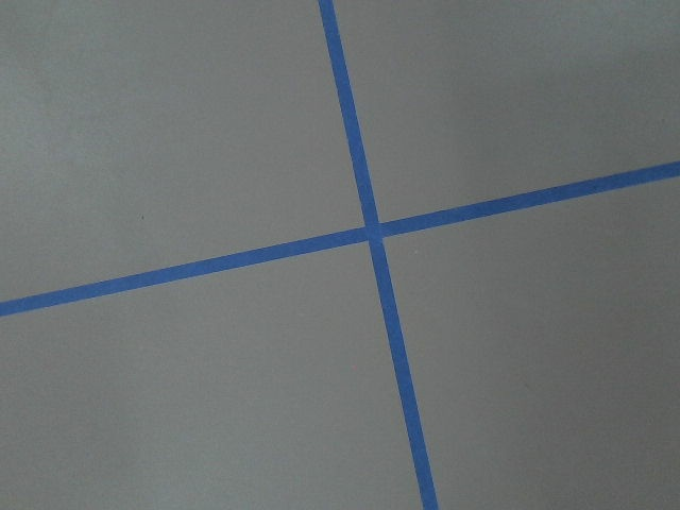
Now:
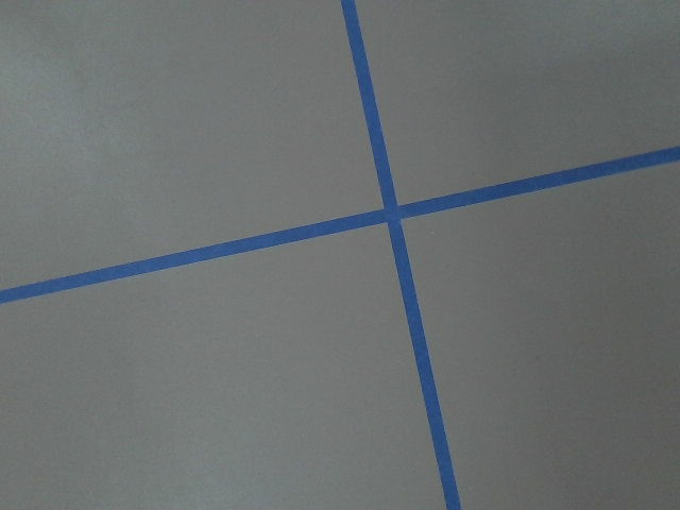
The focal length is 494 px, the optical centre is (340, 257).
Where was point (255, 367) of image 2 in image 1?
[228, 394]
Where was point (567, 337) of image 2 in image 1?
[558, 362]
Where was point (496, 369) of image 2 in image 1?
[484, 396]
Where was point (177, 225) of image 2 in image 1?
[147, 243]
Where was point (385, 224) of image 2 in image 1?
[366, 243]
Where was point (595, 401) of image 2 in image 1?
[588, 430]
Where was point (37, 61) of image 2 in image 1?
[1, 69]
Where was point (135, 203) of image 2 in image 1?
[102, 219]
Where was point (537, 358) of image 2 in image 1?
[526, 385]
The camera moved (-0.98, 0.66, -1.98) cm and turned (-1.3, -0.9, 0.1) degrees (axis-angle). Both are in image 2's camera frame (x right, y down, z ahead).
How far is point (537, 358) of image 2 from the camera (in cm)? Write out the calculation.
Match in image 1: (526, 385)
Lens distortion: small
Without the rotation = (526, 385) rotated by (1.3, 0.9, -0.1) degrees = (534, 374)
Disparity in y = 374 − 358 = 16 px
Pixels from centre = 374 − 257 = 117 px
Depth = (focal length × move down − pixels from centre × move ahead) ÷ disparity = (494 × 0.66 − 117 × (-1.98)) ÷ 16 = (326.04 − (-231.66)) ÷ 16 = 557.7 ÷ 16 = 34.9 cm
